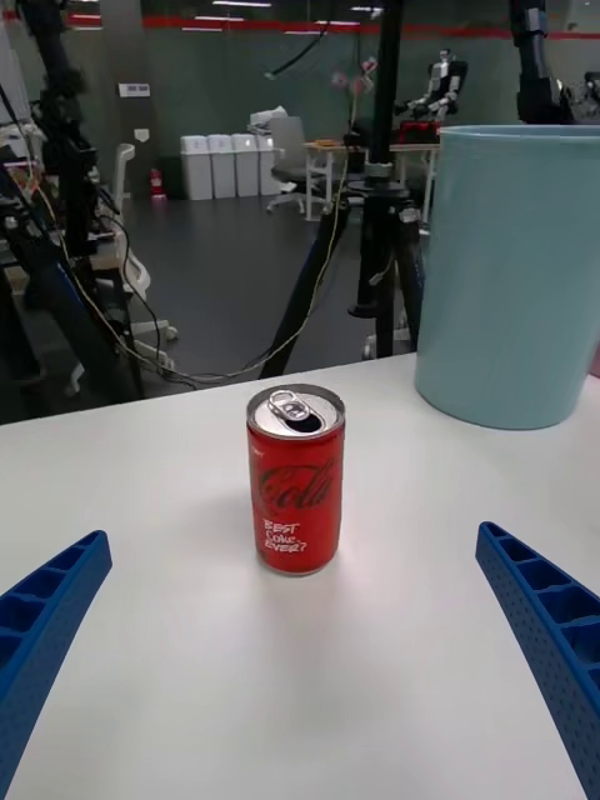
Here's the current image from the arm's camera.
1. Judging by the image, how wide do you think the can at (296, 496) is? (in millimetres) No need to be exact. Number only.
49
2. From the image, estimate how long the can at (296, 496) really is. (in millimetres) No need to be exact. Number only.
110
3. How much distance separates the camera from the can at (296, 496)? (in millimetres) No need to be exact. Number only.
253
